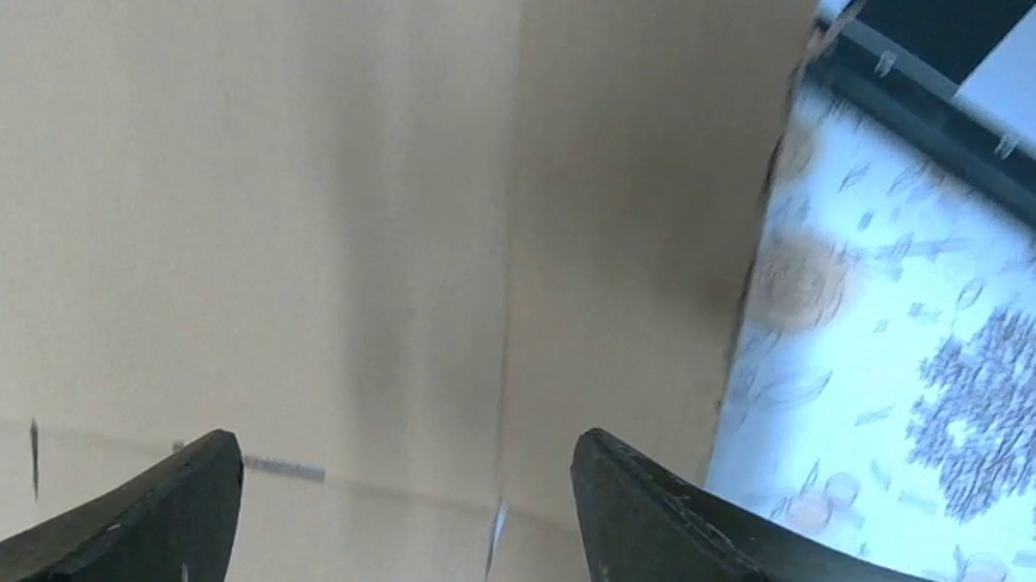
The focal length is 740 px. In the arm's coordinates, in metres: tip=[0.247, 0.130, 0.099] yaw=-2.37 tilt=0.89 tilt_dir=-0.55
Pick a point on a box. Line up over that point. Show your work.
Box: at (304, 192)
Spot straight below the gripper: (491, 406)
Gap right in the picture ≈ -0.048 m
Gap up in the picture ≈ 0.064 m
Picture right, in the arm's axes = (cos(yaw), sin(yaw)) = (cos(-2.37), sin(-2.37)) = (-0.717, -0.697)
Picture up, in the arm's axes = (-sin(yaw), cos(yaw)) = (0.697, -0.717)
Move = gap right × picture right + gap up × picture up = -0.048 × (-0.717, -0.697) + 0.064 × (0.697, -0.717) = (0.079, -0.012) m
Target = tip + move = (0.247, 0.130) + (0.079, -0.012) = (0.326, 0.118) m
Distance to move = √(0.079² + (-0.012)²) = 0.080 m
Lined up before the move (within 0.02 m)? 0.080 ≥ 0.02, so no
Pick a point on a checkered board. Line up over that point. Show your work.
Checkered board: at (983, 38)
Spot straight below the gripper: (491, 406)
Gap right in the picture ≈ 0.127 m
Gap up in the picture ≈ 0.097 m
Picture right, in the arm's axes = (cos(yaw), sin(yaw)) = (cos(-2.37), sin(-2.37)) = (-0.717, -0.697)
Picture up, in the arm's axes = (-sin(yaw), cos(yaw)) = (0.697, -0.717)
Move = gap right × picture right + gap up × picture up = 0.127 × (-0.717, -0.697) + 0.097 × (0.697, -0.717) = (-0.023, -0.158) m
Target = tip + move = (0.247, 0.130) + (-0.023, -0.158) = (0.224, -0.028) m
Distance to move = √((-0.023)² + (-0.158)²) = 0.160 m
Lined up before the move (within 0.02 m)? 0.160 ≥ 0.02, so no
